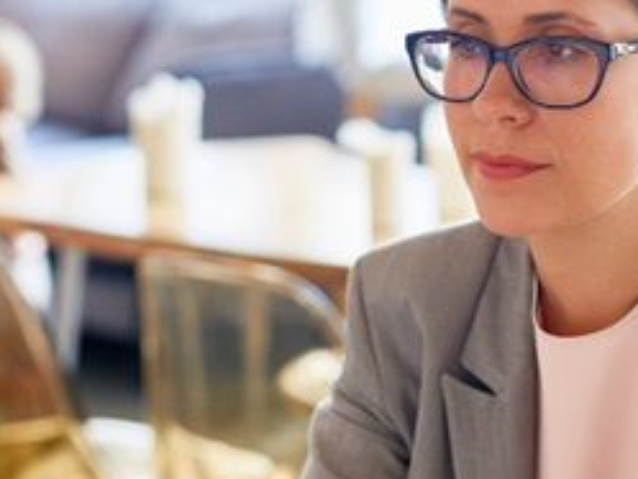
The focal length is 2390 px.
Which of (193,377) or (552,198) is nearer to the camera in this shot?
(552,198)

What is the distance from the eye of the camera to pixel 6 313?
3.37m

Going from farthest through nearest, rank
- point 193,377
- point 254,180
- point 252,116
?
point 252,116, point 254,180, point 193,377

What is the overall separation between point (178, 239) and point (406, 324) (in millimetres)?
1655

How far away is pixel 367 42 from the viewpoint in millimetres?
6247

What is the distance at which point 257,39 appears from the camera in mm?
6764

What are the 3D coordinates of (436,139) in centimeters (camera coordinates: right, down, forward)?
(17, -14, 346)

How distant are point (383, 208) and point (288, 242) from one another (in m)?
0.15

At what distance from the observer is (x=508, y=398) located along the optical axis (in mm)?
1788

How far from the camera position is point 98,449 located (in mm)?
3511

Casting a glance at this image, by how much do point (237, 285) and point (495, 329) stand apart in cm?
123

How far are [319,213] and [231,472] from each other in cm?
56

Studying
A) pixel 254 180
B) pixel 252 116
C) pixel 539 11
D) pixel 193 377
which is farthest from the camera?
pixel 252 116

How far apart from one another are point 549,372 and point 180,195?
2011 millimetres

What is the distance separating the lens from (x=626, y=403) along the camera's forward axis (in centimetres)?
180

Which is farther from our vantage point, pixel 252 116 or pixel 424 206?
pixel 252 116

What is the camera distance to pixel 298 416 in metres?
3.08

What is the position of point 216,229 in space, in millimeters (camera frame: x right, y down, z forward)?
(-152, -15, 3543)

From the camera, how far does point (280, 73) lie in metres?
5.85

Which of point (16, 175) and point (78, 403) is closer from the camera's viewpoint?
point (78, 403)

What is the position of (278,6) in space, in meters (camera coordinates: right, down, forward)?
(-0.12, -0.66, 6.81)

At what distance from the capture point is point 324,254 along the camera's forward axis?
3310mm

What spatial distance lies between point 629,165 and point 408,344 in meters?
0.24
